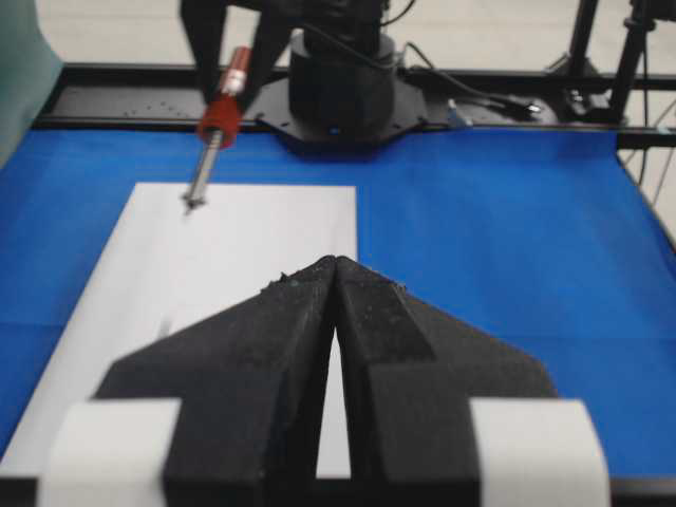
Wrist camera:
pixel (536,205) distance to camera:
678 millimetres.
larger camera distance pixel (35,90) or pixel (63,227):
Pixel (35,90).
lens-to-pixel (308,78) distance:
768 millimetres.
